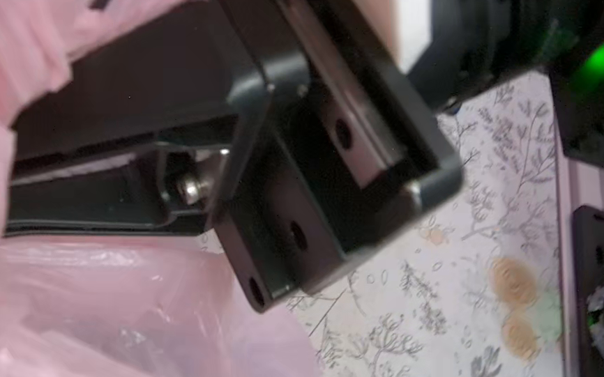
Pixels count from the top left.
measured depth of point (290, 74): 80 millimeters
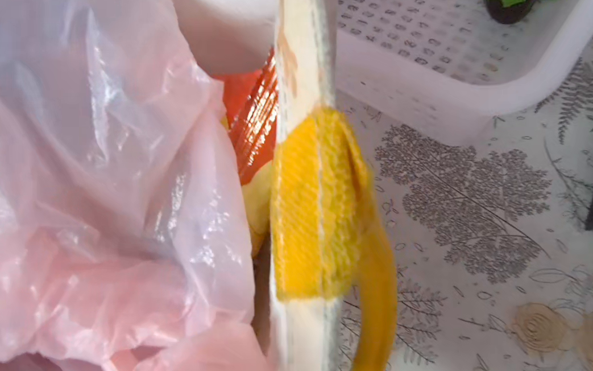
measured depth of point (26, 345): 128 millimeters
